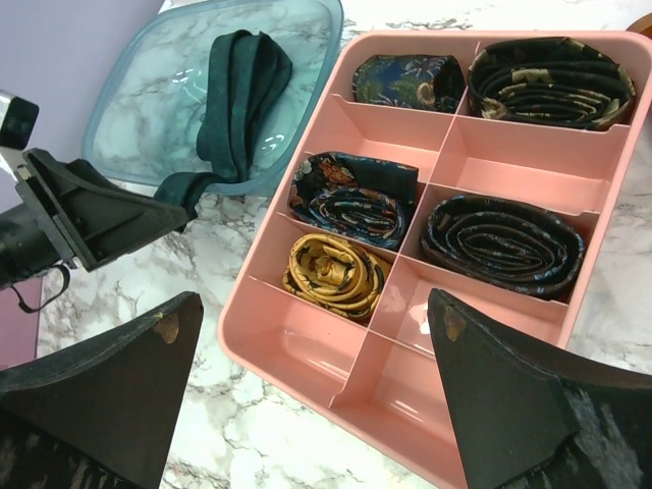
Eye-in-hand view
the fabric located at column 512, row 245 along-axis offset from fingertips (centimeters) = 10.1
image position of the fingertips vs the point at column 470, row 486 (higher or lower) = higher
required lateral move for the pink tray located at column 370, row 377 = right
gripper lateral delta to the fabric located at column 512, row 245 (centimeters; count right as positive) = +13.8
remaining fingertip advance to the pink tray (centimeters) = 4.3
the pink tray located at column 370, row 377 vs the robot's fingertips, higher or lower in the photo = lower
